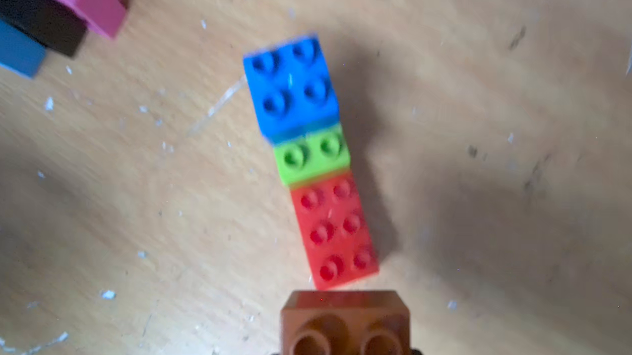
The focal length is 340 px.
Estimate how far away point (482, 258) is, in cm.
18.0
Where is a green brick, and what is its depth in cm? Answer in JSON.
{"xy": [315, 154], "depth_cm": 14.7}
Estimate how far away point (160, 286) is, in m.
0.179
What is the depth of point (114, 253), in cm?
18.2
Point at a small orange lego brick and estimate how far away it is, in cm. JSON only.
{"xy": [345, 339], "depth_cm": 8.0}
